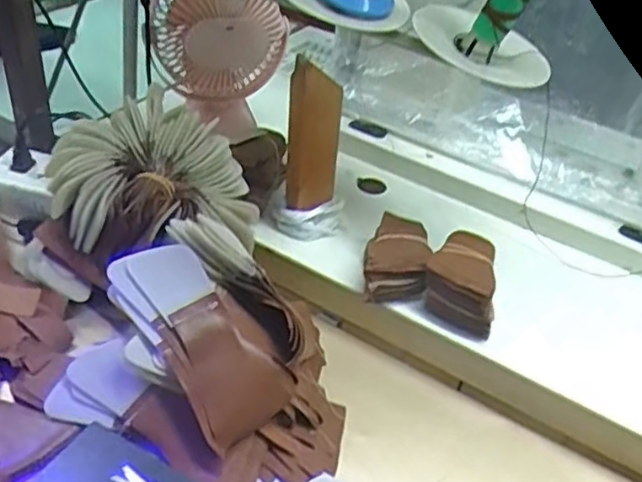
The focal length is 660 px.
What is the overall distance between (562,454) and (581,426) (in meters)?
0.032

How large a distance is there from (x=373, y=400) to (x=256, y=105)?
40.6cm

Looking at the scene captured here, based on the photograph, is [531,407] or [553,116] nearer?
[531,407]

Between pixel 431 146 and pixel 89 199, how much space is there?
1.362 feet

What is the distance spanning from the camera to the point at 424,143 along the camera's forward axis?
2.678ft

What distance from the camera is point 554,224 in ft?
2.328

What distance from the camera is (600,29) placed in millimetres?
729

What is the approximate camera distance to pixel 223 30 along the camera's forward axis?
2.387 ft

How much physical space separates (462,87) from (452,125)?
0.050 m

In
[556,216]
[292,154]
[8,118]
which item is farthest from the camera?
[8,118]

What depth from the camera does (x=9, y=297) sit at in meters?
0.577

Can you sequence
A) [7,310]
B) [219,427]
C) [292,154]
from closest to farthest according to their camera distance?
[219,427] < [7,310] < [292,154]

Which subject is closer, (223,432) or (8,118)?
(223,432)

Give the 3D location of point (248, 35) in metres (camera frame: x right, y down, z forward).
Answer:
(-0.081, -0.231, 0.749)

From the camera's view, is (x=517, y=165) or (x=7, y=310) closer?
(x=7, y=310)

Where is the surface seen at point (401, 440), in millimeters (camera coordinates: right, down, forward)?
(66, 165, 549)

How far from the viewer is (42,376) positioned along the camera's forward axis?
53.6 cm

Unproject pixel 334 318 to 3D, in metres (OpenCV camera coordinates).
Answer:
(0.013, 0.075, 0.639)

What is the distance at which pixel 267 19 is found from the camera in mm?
747

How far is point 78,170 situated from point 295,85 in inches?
7.99

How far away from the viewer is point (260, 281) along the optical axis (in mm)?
532

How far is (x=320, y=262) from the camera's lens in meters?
0.700

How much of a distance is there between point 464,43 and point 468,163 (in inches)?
8.96
